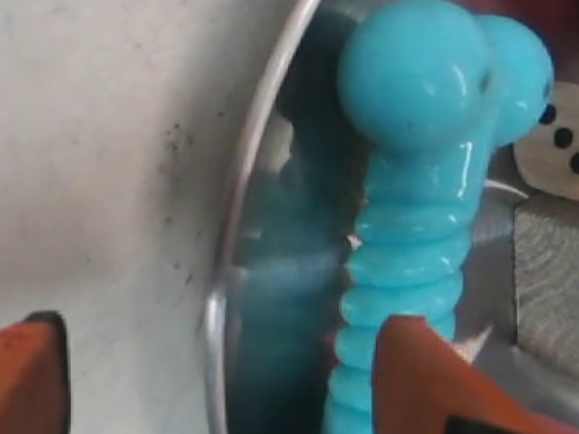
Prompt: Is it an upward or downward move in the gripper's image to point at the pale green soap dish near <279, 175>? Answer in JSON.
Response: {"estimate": null}

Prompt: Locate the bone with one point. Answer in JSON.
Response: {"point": [416, 183]}

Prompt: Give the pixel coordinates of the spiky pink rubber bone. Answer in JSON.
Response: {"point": null}

